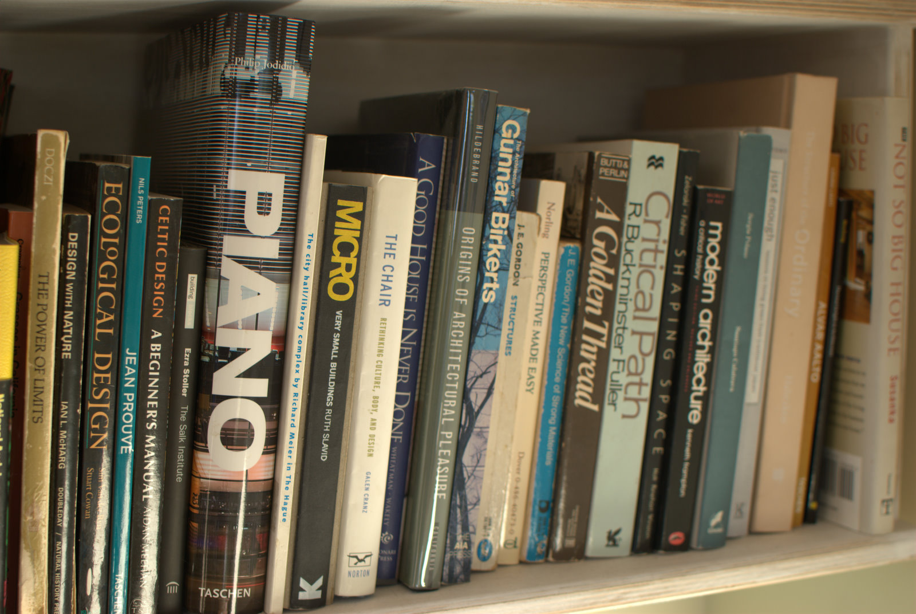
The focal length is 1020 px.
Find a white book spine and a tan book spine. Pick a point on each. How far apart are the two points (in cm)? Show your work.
White book spine: pixel (871, 318), depth ≈ 63.1 cm
Tan book spine: pixel (794, 302), depth ≈ 62.2 cm
Offset across the image ≈ 5.2 cm
Depth offset = 63.1 - 62.2 = 0.9 cm
Total distance = √(offset across the image² + depth offset²) = √(5.2² + 0.9²) = 5.3 cm
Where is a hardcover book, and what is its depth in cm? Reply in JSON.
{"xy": [444, 308], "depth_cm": 52.9}
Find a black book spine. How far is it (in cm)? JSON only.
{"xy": [589, 354], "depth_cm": 57.2}
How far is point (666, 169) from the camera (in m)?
0.572
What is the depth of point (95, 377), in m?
0.470
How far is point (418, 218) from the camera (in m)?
0.521
